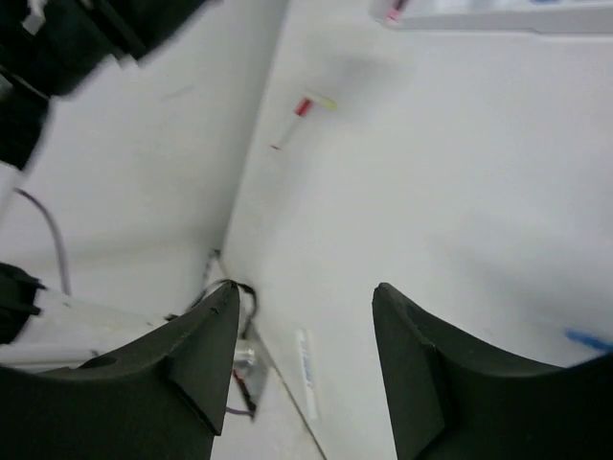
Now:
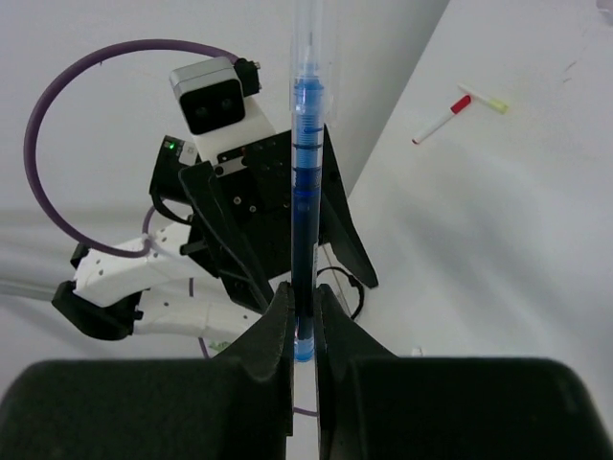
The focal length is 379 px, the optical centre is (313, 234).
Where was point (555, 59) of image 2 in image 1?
[359, 60]
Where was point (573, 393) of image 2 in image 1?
on the gripper
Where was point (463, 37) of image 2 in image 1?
[297, 51]
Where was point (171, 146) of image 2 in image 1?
moved
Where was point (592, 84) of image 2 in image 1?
[384, 75]
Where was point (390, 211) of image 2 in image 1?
[267, 214]
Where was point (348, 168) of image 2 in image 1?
[230, 184]
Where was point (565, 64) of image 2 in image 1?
[366, 62]
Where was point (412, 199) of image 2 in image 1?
[282, 199]
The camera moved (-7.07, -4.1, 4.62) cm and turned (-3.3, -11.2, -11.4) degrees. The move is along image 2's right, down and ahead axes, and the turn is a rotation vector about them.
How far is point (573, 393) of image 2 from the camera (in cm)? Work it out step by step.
Match in image 1: it moves with the camera, so can't triangulate
Estimated depth ≈ 3.2 cm
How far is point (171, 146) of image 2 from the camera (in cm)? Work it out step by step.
Match in image 1: it moved, so can't triangulate
Estimated depth ≈ 32.7 cm
